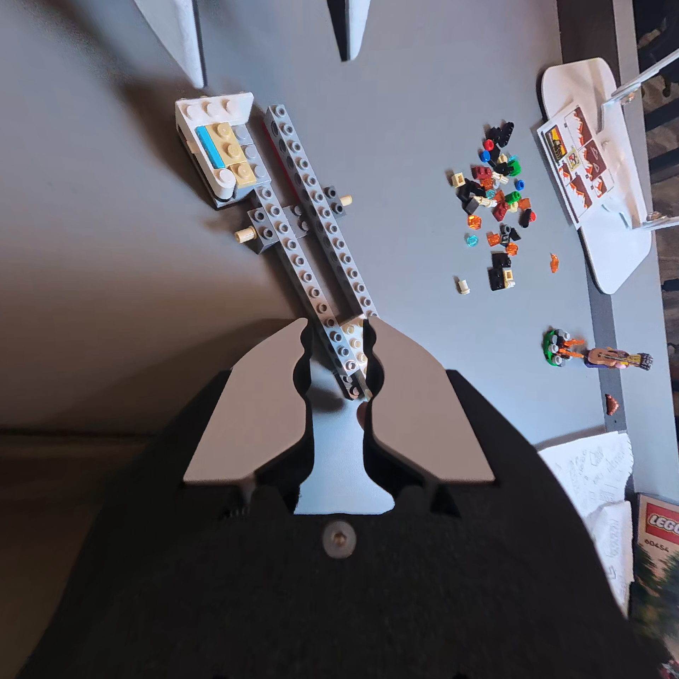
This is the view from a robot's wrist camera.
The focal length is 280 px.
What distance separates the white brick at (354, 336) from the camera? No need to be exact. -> 153 millimetres
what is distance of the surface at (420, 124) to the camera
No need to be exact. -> 190 millimetres
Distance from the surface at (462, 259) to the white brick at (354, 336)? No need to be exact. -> 110 millimetres
